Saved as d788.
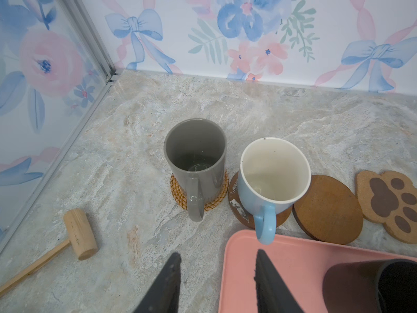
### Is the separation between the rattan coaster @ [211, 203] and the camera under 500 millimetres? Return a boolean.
true

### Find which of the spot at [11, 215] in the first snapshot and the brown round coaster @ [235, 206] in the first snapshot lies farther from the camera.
the spot at [11, 215] in the first snapshot

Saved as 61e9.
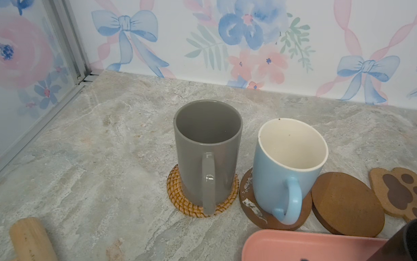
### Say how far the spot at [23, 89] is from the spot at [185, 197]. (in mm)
approximately 386 millimetres

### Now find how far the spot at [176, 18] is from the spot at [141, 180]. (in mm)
approximately 344 millimetres

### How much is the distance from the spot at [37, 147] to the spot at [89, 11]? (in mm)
approximately 304 millimetres

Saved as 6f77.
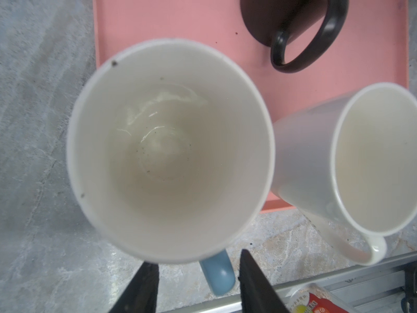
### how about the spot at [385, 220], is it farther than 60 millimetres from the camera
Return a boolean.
true

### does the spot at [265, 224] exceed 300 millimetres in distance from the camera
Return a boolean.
false

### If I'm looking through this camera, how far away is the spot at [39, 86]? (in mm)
approximately 139 millimetres

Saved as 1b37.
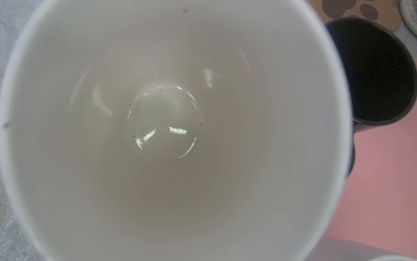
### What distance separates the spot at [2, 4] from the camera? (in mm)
approximately 234 millimetres

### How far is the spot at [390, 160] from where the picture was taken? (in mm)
approximately 297 millimetres

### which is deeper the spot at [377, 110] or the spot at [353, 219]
the spot at [353, 219]

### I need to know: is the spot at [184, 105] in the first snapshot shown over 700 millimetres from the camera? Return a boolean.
false

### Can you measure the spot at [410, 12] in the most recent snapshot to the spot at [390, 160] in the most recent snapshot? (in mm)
approximately 186 millimetres

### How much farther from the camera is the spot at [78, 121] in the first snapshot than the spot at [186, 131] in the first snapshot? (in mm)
approximately 235 millimetres

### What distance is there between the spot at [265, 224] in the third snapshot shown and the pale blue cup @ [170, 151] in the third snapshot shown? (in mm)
approximately 134 millimetres

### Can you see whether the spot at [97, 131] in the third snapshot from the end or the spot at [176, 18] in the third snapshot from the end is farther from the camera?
the spot at [176, 18] in the third snapshot from the end

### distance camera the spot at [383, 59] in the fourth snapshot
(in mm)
approximately 215 millimetres

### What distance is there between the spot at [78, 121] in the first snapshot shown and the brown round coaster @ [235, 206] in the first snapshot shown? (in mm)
approximately 467 millimetres

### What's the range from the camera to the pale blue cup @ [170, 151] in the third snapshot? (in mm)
approximately 165 millimetres

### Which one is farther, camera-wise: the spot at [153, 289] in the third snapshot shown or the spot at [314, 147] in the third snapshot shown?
the spot at [314, 147] in the third snapshot shown

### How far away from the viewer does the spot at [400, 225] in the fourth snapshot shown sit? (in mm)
approximately 283 millimetres

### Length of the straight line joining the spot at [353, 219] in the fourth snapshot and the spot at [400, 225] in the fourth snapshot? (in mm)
approximately 48 millimetres

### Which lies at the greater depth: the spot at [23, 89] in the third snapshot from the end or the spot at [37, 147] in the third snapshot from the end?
the spot at [23, 89] in the third snapshot from the end

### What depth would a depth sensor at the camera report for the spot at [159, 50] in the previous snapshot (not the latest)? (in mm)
approximately 67 millimetres

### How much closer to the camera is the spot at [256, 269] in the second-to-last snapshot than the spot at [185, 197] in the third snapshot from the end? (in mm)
249 millimetres

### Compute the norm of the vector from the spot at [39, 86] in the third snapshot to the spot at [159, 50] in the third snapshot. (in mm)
approximately 143 millimetres

